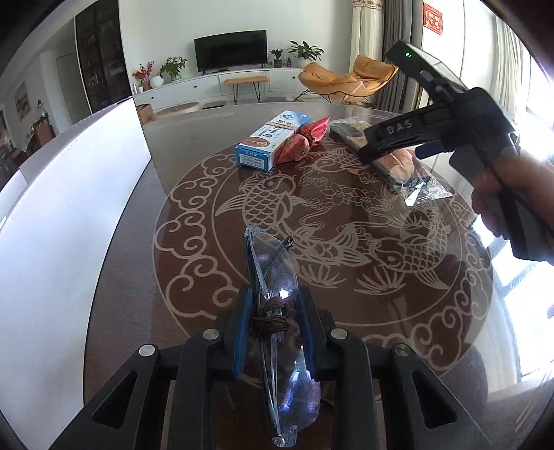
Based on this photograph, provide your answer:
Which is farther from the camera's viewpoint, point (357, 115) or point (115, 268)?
point (357, 115)

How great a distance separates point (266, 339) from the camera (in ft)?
0.327

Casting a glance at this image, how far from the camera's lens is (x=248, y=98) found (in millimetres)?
2150

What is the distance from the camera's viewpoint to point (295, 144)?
0.208 m

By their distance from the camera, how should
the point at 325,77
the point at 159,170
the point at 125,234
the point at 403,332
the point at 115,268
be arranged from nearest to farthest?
the point at 403,332, the point at 115,268, the point at 125,234, the point at 159,170, the point at 325,77

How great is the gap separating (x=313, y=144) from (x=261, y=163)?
0.267 ft

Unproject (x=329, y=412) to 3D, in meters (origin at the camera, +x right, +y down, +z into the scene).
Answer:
(0.031, 0.092, 0.083)

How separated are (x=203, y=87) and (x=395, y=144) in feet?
9.006

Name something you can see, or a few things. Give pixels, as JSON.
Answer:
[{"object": "round dark table", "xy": [346, 117]}, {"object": "clear safety glasses", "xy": [277, 283]}]

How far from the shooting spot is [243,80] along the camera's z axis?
73.15 inches

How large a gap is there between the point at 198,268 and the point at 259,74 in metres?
2.675

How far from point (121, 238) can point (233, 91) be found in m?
2.640

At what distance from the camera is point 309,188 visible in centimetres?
19.8

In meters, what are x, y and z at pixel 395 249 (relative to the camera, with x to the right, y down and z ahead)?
(0.099, 0.008, 0.149)

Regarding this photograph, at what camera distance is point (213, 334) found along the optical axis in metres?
0.074

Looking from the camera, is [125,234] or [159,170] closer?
[125,234]

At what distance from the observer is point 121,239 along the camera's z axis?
0.534 feet

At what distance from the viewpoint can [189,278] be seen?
0.454ft
